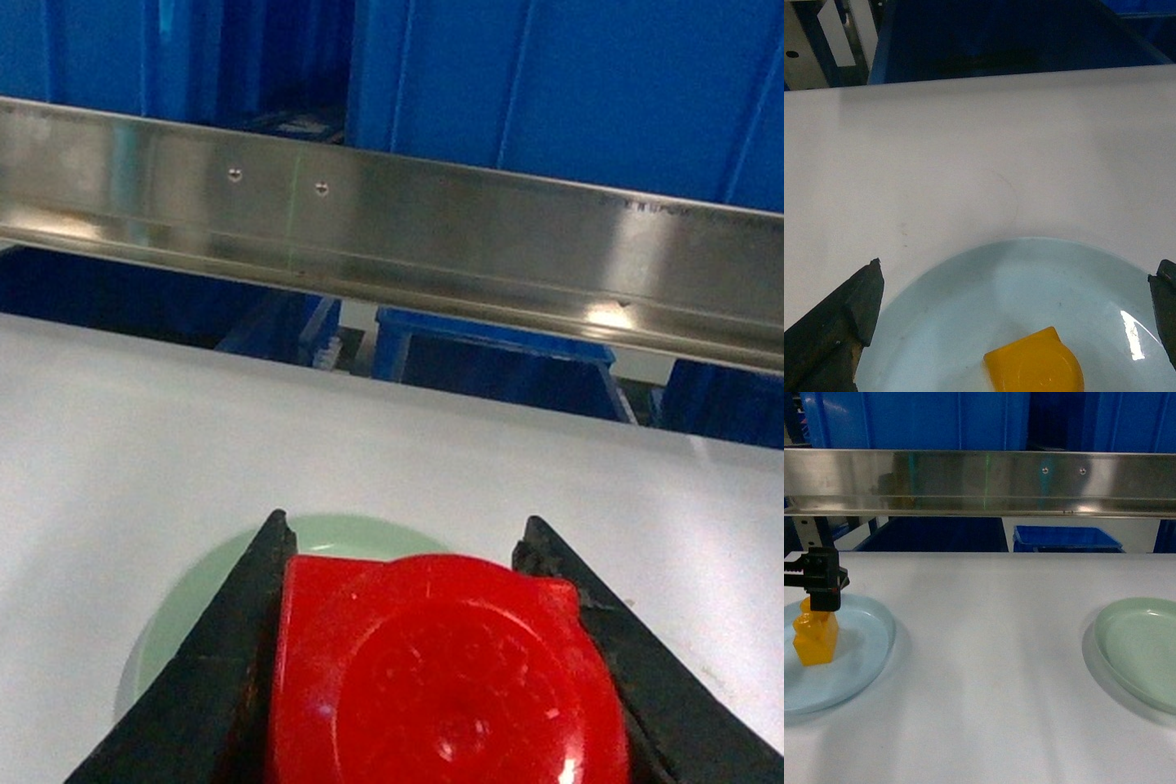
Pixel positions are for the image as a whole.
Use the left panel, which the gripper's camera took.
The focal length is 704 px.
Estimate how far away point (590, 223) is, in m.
0.418
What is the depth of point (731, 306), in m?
0.432
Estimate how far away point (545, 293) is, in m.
0.446
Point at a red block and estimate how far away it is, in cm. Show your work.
Pixel: (444, 680)
Edges: (274, 669), (606, 669)
Apparent size = 606 − 274 = 332 px
Physical size ≈ 3.2 cm
Depth = focal length × physical size / apparent size = 704 × 3.2 / 332 = 6.8 cm
